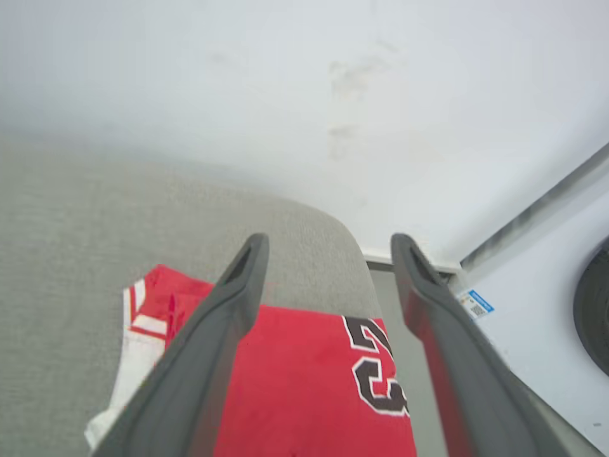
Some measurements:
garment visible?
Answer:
yes
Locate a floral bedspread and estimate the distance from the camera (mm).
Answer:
floral bedspread not found
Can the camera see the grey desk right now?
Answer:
yes
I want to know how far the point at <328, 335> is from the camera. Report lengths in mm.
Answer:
247
